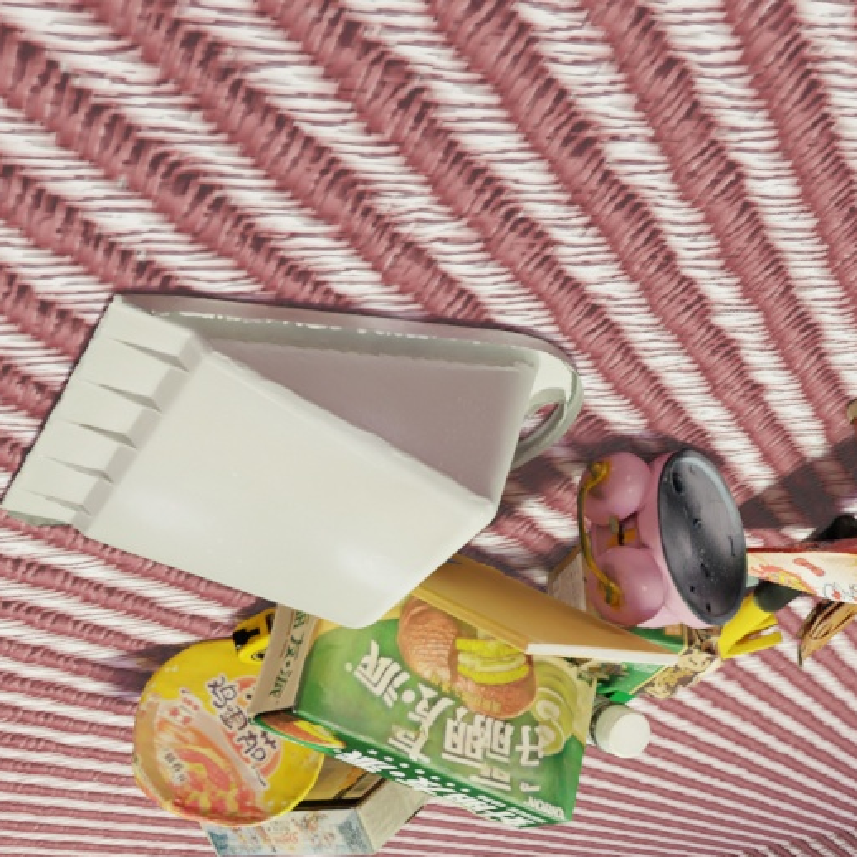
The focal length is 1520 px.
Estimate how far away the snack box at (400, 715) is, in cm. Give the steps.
Edge pixels: (265, 651), (583, 759)
Physical size ≈ 22.8 cm
Size in the image = sqrt((583 - 265)^2 + (759 - 651)^2) = 336 px
Distance = focal length * physical size / size in the image = 1520 * 22.8 / 336 = 103.1 cm
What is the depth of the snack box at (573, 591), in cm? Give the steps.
Edge pixels: (551, 572), (718, 667)
Physical size ≈ 14.4 cm
Size in the image = sqrt((718 - 551)^2 + (667 - 572)^2) = 192 px
Distance = focal length * physical size / size in the image = 1520 * 14.4 / 192 = 114.0 cm
